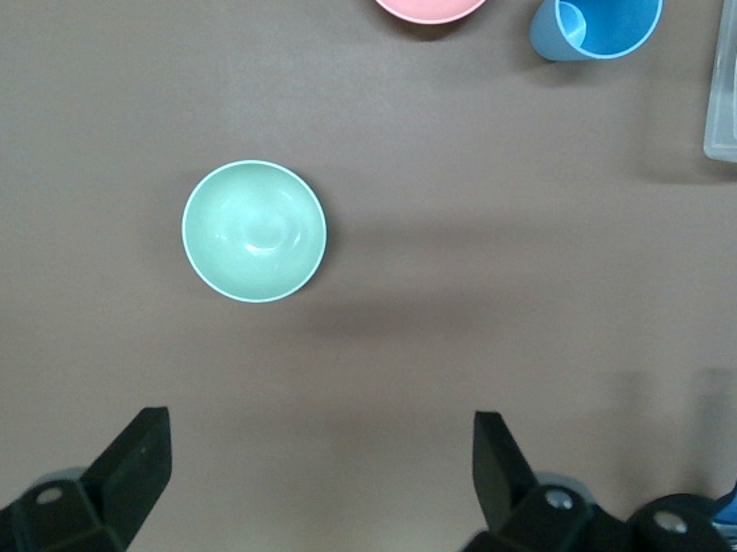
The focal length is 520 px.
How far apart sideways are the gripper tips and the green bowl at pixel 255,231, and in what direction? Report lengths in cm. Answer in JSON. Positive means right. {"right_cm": -9.4}
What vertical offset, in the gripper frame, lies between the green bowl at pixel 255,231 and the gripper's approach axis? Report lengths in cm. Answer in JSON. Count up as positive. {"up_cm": 2.0}
